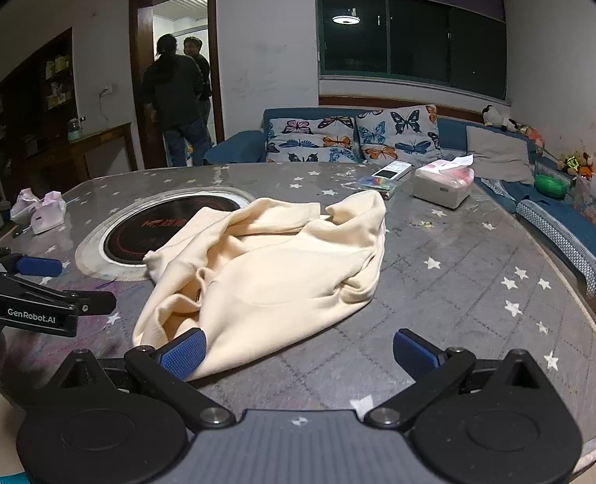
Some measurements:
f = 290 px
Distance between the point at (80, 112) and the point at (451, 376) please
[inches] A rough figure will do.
134 inches
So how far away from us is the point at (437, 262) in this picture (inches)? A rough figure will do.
13 inches
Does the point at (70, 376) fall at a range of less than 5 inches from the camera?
yes
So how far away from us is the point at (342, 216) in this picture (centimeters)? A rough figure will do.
38 centimeters
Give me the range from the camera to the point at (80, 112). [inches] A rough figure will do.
85 inches
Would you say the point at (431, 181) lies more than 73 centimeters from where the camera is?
no
